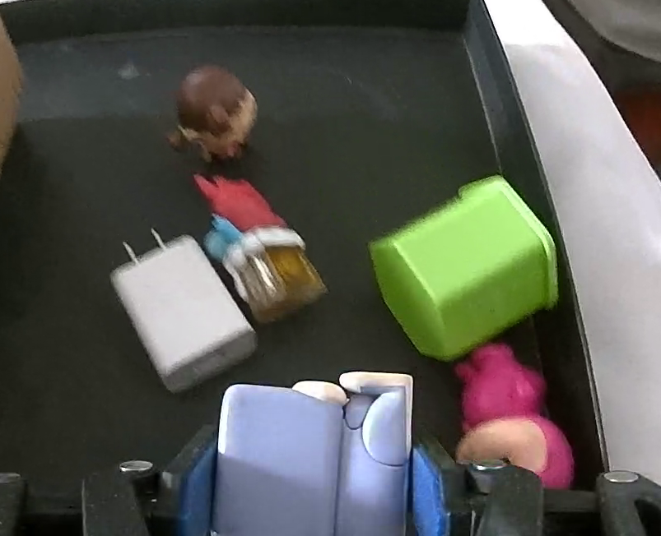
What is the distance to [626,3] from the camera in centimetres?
41.4

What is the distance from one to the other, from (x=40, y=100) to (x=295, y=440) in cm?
25.6

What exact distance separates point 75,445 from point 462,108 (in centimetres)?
23.7

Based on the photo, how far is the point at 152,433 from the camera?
0.674ft

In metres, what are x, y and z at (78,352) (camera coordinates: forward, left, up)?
(0.219, 0.096, -0.032)

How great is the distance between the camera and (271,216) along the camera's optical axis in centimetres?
23.4

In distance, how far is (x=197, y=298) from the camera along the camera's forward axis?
8.47 inches

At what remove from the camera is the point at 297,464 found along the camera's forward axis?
0.117 meters

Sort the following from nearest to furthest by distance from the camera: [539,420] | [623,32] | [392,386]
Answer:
[392,386] → [539,420] → [623,32]

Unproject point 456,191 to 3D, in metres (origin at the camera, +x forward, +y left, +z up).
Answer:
(0.271, -0.057, 0.035)

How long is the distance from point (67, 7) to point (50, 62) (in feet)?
0.106

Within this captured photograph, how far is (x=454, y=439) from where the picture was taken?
21.0 cm

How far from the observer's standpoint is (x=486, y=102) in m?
0.300

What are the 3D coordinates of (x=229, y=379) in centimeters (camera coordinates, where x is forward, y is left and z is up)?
(21.9, 3.7, -4.0)

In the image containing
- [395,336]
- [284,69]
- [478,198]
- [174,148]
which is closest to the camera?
[478,198]

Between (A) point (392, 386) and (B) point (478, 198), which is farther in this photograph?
(B) point (478, 198)

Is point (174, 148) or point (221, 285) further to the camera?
point (174, 148)

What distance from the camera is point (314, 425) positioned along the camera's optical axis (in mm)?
121

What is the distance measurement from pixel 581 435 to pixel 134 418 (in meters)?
0.157

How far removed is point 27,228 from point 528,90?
0.259 meters

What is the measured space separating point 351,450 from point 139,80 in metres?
0.247

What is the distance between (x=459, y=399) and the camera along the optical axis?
21.9 centimetres
